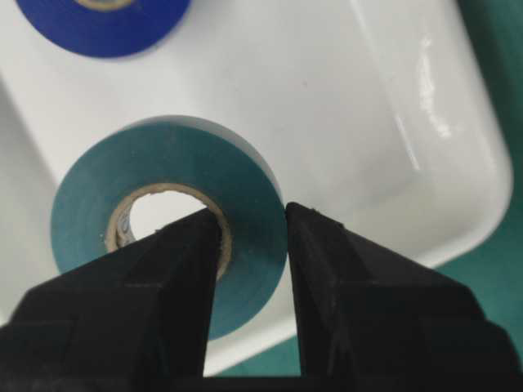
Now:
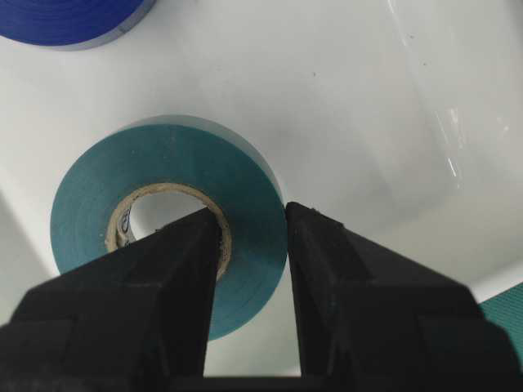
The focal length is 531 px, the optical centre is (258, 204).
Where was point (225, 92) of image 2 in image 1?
[233, 99]
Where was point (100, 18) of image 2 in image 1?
[140, 39]
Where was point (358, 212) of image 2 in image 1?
[337, 197]
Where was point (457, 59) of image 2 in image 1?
[415, 77]
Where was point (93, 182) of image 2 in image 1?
moved
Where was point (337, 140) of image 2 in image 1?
[322, 139]
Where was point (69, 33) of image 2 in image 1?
[115, 50]
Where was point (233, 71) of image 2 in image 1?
[240, 82]
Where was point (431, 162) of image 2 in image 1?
[396, 159]
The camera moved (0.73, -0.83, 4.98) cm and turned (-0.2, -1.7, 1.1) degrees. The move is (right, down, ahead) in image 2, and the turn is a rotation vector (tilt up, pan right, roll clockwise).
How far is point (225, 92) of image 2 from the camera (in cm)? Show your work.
Match in image 1: (233, 99)
Lens distortion: small
Corrected for the turn = (233, 99) rotated by (0.2, 1.7, -1.1) degrees = (247, 98)
Shift in x = 247 − 225 = 22 px
Pixels from centre = 247 − 258 = -11 px
Depth = (focal length × move right − pixels from centre × move ahead) ÷ shift = (531 × 0.73 − (-11) × 4.98) ÷ 22 = (387.63 − (-54.78)) ÷ 22 = 442.41 ÷ 22 = 20.1 cm
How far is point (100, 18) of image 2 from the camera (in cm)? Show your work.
Match in image 1: (140, 39)
Lens distortion: small
Corrected for the turn = (140, 39) rotated by (0.2, 1.7, -1.1) degrees = (153, 40)
Shift in x = 153 − 100 = 53 px
Pixels from centre = 153 − 258 = -105 px
Depth = (focal length × move right − pixels from centre × move ahead) ÷ shift = (531 × 0.73 − (-105) × 4.98) ÷ 53 = (387.63 − (-522.9)) ÷ 53 = 910.53 ÷ 53 = 17.2 cm
